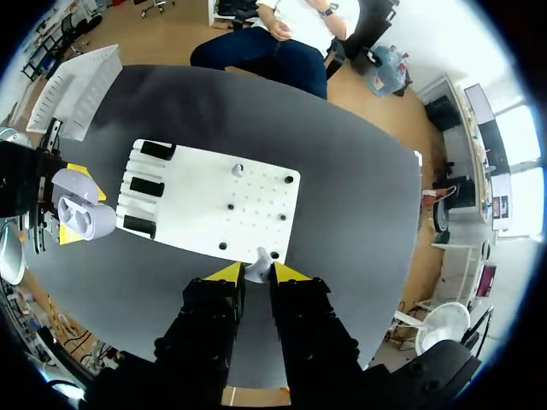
Depth of the surface at <189, 191> from the viewer (mm)? Number only.
262
How much distance separates the camera from the surface at <254, 254> (mm)? Number only.
270
Depth of the surface at <242, 338> from the viewer (mm)? Number only.
256
Could you tell me how far apart the surface at <242, 338> and the surface at <162, 138> really are (mm)? Number only.
385
Which one is more in the foreground, the surface at <162, 138> or the surface at <403, 210>?
surface at <162, 138>
Depth reading at the surface at <339, 129> (mm)? Number only.
330
